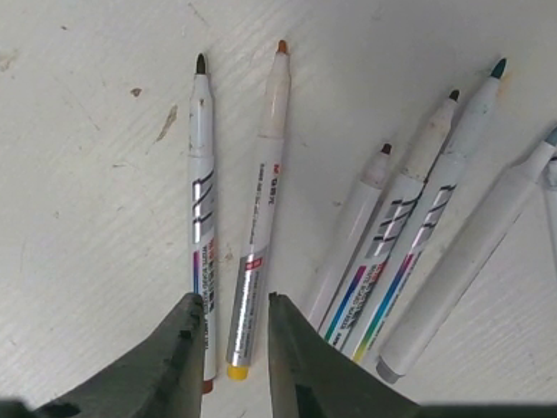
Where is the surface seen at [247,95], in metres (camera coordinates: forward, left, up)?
(0.207, 0.012, 0.041)

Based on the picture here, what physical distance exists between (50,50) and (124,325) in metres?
0.11

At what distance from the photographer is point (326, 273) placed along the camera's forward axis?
0.706ft

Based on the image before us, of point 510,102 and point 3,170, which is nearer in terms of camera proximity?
point 510,102

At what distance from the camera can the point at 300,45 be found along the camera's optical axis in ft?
0.66

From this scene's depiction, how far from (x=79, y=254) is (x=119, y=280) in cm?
2.0

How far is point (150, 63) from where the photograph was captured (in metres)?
0.21

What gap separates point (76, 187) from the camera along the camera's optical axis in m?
0.22

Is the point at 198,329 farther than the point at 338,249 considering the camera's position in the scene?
No

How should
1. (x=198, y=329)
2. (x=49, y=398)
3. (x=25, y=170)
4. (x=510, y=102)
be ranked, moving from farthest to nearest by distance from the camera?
(x=49, y=398) → (x=25, y=170) → (x=510, y=102) → (x=198, y=329)

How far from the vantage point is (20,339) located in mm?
240

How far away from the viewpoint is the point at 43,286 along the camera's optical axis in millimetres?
232

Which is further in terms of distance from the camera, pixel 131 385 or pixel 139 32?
pixel 139 32

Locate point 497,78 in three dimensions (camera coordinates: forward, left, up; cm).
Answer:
(19.3, -7.3, 4.3)

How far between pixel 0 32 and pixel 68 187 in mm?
63

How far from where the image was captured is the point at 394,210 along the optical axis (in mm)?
204

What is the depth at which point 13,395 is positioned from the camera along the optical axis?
24.8cm

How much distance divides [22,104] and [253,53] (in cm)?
9.3

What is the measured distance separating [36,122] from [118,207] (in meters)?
0.05

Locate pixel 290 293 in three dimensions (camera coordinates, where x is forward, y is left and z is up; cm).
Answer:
(22.4, -0.5, -3.4)

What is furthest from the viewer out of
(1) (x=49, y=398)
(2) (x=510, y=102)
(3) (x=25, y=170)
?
(1) (x=49, y=398)

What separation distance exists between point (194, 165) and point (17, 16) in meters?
0.09

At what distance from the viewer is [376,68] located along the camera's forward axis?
0.659ft
